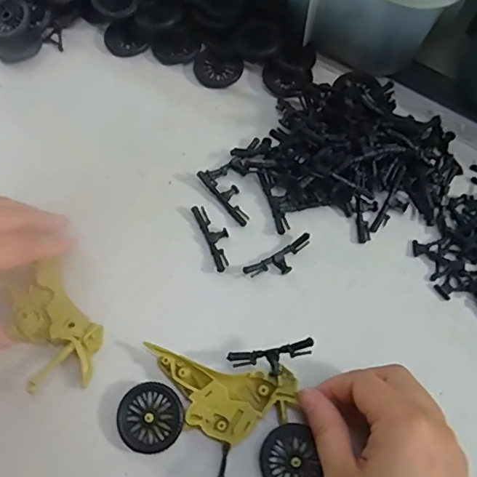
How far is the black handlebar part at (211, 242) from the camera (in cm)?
32.7
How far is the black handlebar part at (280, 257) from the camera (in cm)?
31.9
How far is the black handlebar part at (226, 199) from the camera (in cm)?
33.9
